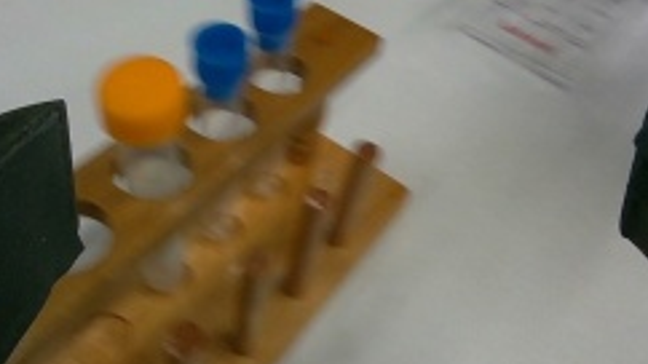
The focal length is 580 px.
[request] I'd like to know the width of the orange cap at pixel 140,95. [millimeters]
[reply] 21 millimeters
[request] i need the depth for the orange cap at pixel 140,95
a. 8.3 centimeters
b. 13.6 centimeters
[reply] b.
